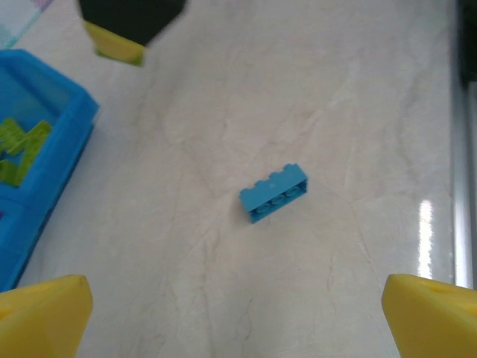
<question>What is the distance between the camera and the blue brick near 270,194? [metres]</question>
<answer>0.26 meters</answer>
<question>What's the depth of the lime green brick near 12,134 in this frame? [metres]</question>
<answer>0.40 meters</answer>
<question>Determine the length of the blue brick near 270,194. [metres]</question>
<answer>0.06 meters</answer>
